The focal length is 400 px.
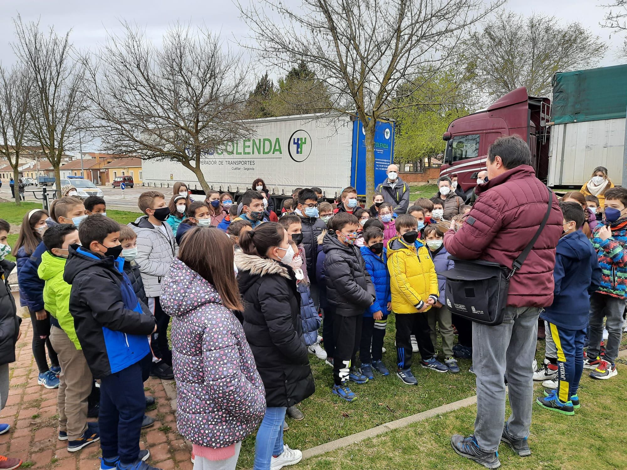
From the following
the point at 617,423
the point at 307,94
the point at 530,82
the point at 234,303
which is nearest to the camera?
the point at 234,303

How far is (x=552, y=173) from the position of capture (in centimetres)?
1084

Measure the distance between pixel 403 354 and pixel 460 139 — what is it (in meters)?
10.9

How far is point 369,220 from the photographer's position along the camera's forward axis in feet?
15.5

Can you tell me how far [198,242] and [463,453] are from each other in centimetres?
256

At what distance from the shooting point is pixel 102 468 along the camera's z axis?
290 cm

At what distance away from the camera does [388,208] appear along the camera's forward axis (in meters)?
5.92

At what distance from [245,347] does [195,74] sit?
15765 mm

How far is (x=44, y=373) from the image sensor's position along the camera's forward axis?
430 centimetres

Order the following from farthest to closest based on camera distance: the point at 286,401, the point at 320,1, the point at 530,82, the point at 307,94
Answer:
the point at 530,82 > the point at 307,94 > the point at 320,1 > the point at 286,401

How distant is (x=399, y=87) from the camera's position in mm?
10828

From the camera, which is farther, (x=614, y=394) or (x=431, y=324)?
(x=431, y=324)

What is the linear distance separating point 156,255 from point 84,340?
1.83 m

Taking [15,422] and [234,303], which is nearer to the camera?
[234,303]

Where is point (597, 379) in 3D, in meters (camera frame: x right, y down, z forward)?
(3.05, 1.55, 4.25)

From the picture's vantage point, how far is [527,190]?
270 centimetres

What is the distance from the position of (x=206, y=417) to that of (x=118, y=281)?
53.1 inches

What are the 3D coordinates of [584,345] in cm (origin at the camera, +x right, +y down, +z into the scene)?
(320, 131, 467)

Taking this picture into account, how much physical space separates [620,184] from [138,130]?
51.0ft

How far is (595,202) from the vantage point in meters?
5.86

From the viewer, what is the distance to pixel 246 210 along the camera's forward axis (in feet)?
16.9

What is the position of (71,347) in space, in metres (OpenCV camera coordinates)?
(-2.03, 0.95, 3.31)
